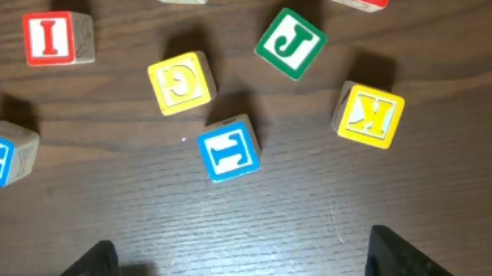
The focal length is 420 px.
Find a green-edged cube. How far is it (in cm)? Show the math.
Pixel: (292, 43)
Edge pixels: (275, 67), (307, 21)
Size in the image = √((307 - 275)² + (67 - 21)²) = 56 px
Physical size ≈ 3.0 cm
Distance from the camera = focal length × physical size / size in the image = 420 × 3.0 / 56 = 22.5 cm
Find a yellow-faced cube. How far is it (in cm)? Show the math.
Pixel: (370, 108)
Edge pixels: (358, 141), (375, 89)
Size in the image = √((375 - 358)² + (141 - 89)²) = 55 px
Physical size ≈ 3.0 cm
Distance from the camera = focal length × physical size / size in the image = 420 × 3.0 / 55 = 22.9 cm
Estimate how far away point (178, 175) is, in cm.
28.2
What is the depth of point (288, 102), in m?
0.268
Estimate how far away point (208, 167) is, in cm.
24.8
